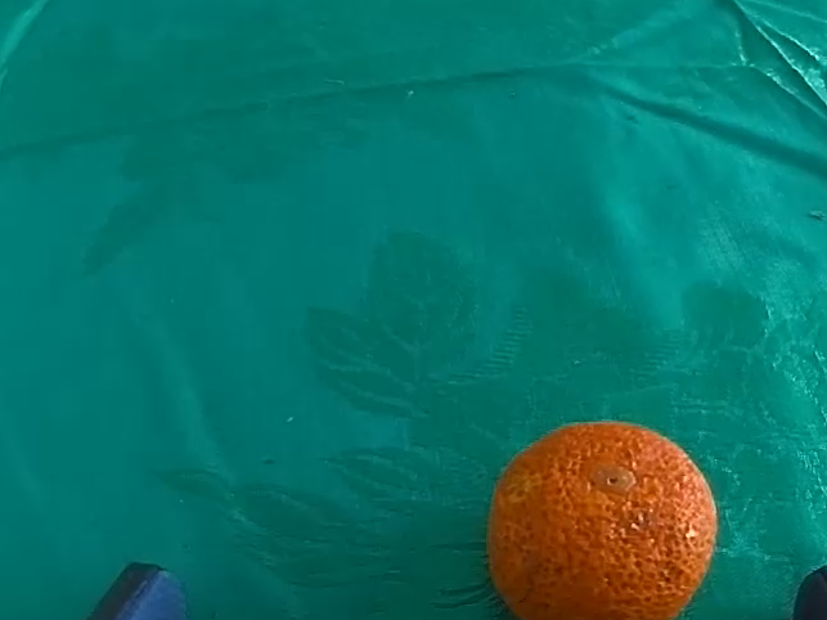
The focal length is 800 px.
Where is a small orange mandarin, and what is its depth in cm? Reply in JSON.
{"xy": [603, 517], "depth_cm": 10.0}
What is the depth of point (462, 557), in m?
0.120
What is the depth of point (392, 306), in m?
0.151
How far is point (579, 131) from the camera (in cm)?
18.3
